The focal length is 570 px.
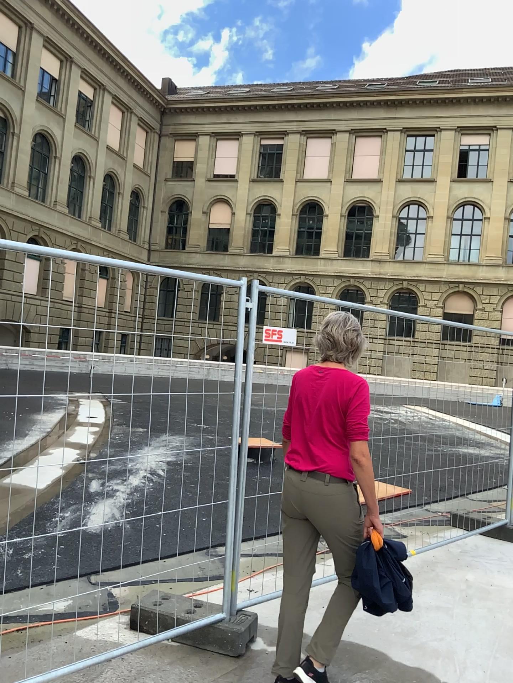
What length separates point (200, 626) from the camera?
3000 mm

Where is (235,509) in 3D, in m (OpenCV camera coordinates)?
(-0.12, 0.92, 3.07)

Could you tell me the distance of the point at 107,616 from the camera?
10.6 ft

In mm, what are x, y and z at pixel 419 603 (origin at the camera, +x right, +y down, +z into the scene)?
(1075, 1752, 3777)

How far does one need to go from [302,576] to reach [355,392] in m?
0.93

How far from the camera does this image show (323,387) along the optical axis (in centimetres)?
257

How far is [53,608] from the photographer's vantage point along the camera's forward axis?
3.28 m

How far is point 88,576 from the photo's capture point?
12.3 ft

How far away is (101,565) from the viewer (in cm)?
380

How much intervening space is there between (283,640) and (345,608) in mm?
319

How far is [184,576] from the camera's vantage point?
12.8 ft

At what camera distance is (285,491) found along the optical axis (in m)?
2.64

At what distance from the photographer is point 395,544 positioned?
2.58 m

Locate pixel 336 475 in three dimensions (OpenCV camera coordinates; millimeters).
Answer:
(352, 604, 2533)
